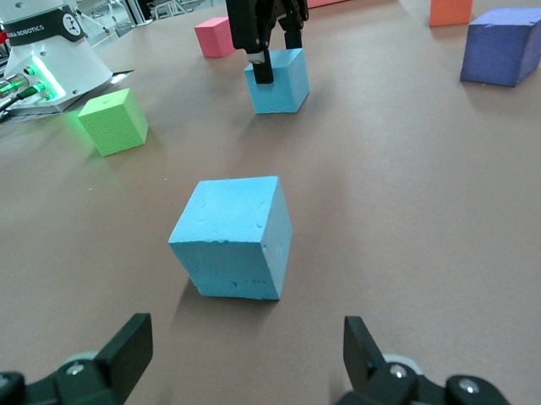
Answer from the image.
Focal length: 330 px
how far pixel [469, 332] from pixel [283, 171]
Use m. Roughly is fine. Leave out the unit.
0.20
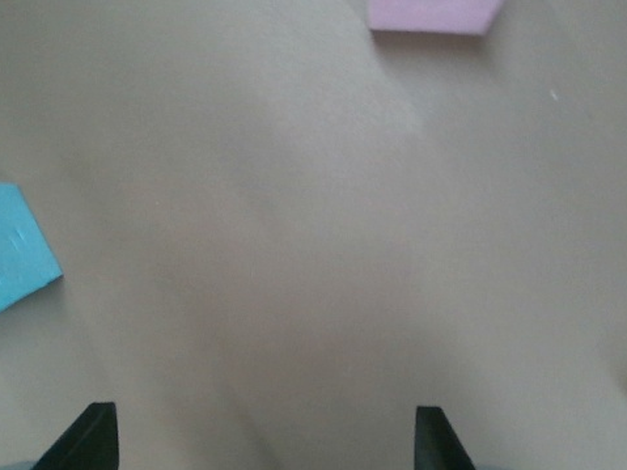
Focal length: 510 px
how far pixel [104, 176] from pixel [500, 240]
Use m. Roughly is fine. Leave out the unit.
0.22
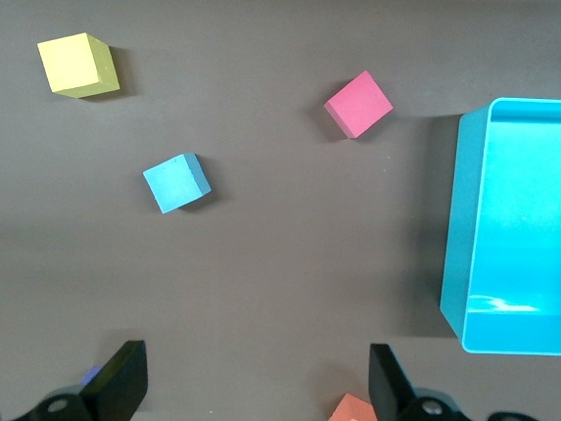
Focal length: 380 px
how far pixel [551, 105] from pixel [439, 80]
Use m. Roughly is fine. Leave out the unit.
0.14
